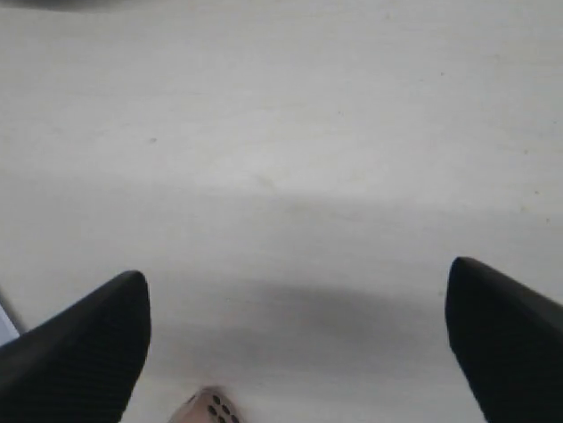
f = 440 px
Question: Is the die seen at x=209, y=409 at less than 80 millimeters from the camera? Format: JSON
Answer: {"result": false}

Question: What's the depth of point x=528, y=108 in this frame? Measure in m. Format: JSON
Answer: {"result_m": 0.208}

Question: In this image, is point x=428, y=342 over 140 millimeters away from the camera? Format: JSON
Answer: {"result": true}

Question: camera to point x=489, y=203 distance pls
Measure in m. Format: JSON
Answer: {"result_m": 0.211}

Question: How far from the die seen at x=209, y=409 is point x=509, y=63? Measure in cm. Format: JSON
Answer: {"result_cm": 21.2}

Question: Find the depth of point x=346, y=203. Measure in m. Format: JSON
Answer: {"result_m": 0.215}

